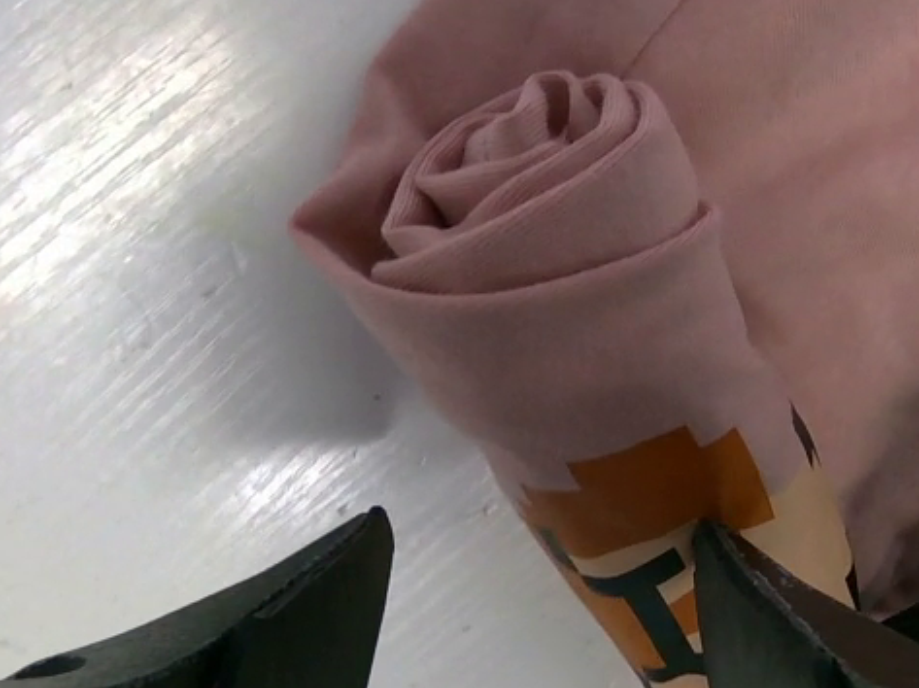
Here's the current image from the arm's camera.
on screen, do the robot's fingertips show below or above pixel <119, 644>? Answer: above
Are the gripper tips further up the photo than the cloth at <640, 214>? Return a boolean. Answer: false
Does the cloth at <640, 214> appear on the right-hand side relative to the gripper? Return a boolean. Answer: true
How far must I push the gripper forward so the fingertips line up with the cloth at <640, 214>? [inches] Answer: 0.8 inches
